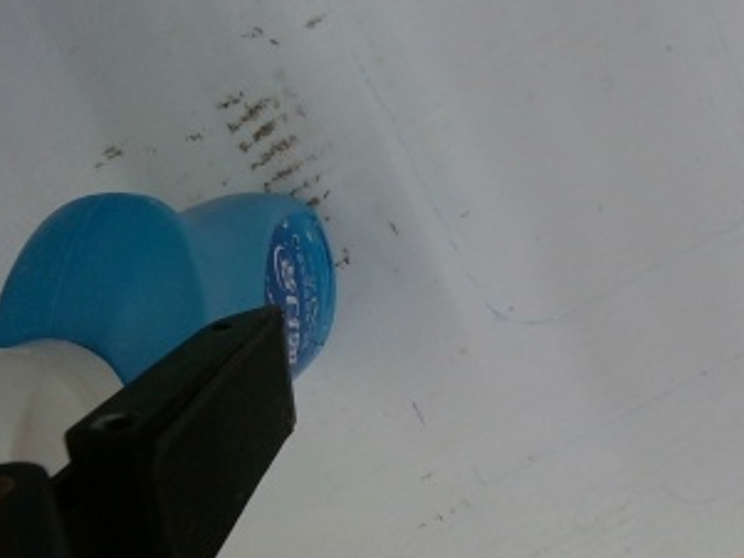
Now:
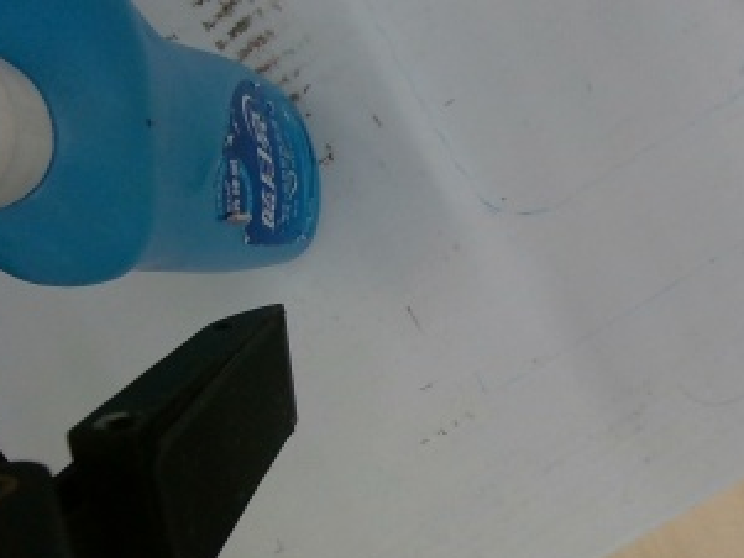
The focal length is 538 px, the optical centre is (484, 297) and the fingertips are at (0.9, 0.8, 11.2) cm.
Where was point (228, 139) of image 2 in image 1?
[263, 293]
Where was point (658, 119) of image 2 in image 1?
[663, 242]
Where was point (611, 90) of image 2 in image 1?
[621, 212]
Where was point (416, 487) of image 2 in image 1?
out of view
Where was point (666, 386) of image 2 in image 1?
[651, 485]
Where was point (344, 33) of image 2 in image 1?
[366, 143]
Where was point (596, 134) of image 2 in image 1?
[604, 252]
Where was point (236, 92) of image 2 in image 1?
[270, 246]
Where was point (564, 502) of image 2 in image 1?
out of view
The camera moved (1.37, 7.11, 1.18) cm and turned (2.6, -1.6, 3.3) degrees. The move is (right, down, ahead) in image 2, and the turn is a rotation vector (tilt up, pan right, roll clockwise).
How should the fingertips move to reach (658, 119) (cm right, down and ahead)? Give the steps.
Match in image 1: (663, 242)
Lens distortion: small
Corrected for the turn = (663, 242) rotated by (-2.6, 1.6, -3.3) degrees = (676, 255)
Parallax in y = 255 - 119 = 136 px
Pixels from centre = 255 - 297 = -42 px
Depth = (focal length × move down - pixels from centre × move ahead) / parallax = (538 × 7.11 - (-42) × 1.18) / 136 = (3825.18 - (-49.56)) / 136 = 3874.74 / 136 = 28.5 cm
Right of the camera = (x - centre x) × depth / focal length = (658 - 484) × 28.5 / 538 = 9.2 cm
Down from the camera = (y - centre y) × depth / focal length = (119 - 297) × 28.5 / 538 = -9.4 cm
From the fingertips = (right, down, depth) - fingertips = (9.2, -9.4, 28.5) - (0.9, 0.8, 11.2) = (8.3, -10.2, 17.3) cm
If I closed now, would that point be between the fingertips? no
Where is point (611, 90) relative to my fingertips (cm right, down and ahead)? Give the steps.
Match in image 1: (621, 212)
Lens distortion: small
Corrected for the turn = (621, 212) rotated by (-2.6, 1.6, -3.3) degrees = (632, 228)
Parallax in y = 228 - 90 = 138 px
Pixels from centre = 228 - 297 = -69 px
Depth = (focal length × move down - pixels from centre × move ahead) / parallax = (538 × 7.11 - (-69) × 1.18) / 138 = (3825.18 - (-81.42)) / 138 = 3906.6 / 138 = 28.3 cm
Right of the camera = (x - centre x) × depth / focal length = (611 - 484) × 28.3 / 538 = 6.7 cm
Down from the camera = (y - centre y) × depth / focal length = (90 - 297) × 28.3 / 538 = -10.9 cm
From the fingertips = (right, down, depth) - fingertips = (6.7, -10.9, 28.3) - (0.9, 0.8, 11.2) = (5.8, -11.7, 17.1) cm
If I closed now, would that point be between the fingertips? no
